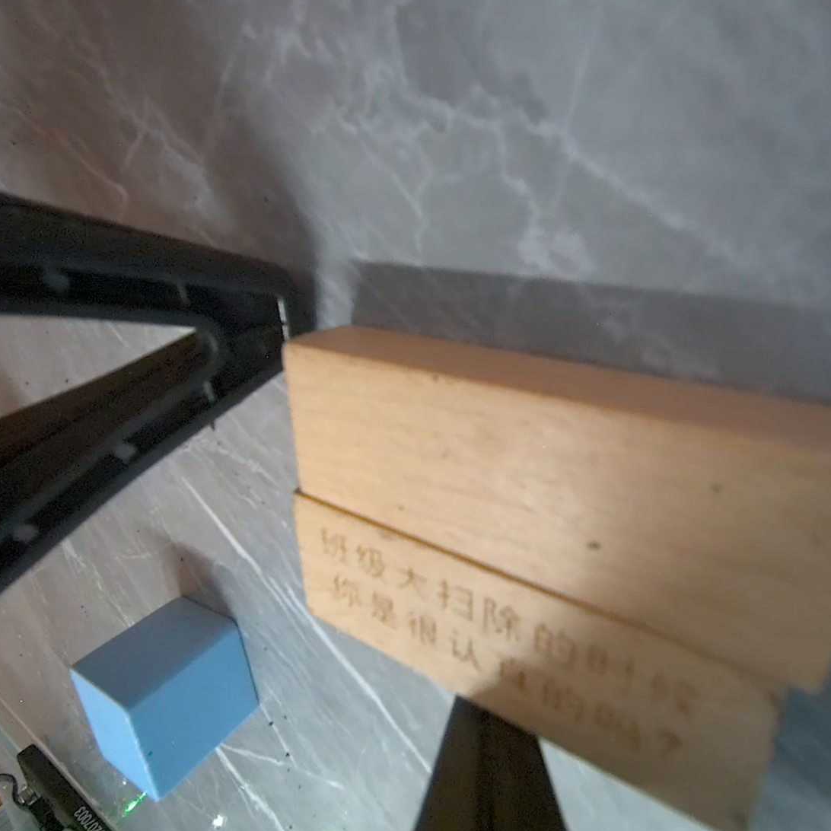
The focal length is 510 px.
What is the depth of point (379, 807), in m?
0.135
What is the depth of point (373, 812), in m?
0.137
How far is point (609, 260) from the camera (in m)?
0.064
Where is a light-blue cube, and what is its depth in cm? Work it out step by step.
Location: (163, 685)
Edges: (126, 629), (212, 750)
Size in pixels = sqrt((212 - 126)**2 + (750 - 629)**2) = 148 px
Real size ~ 3.9 cm
Depth = focal length * real size / size in pixels = 510 * 3.9 / 148 = 13.4 cm
